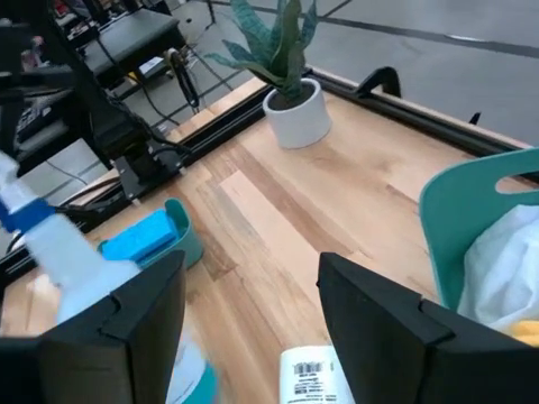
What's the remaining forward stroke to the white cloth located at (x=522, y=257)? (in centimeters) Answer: 14.6 centimeters in the pointing direction.
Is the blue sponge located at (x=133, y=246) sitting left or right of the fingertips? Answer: Left, no doubt.
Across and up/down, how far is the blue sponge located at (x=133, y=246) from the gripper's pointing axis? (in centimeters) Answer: Move 13.0 centimeters left and 17.5 centimeters down.
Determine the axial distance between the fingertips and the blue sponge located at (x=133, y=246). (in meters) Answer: Looks like 0.354 meters.
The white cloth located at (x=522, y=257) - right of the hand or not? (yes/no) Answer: Yes.
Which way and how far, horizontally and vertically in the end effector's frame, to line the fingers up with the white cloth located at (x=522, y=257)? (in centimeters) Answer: Move 21.8 centimeters right and 7.8 centimeters down.
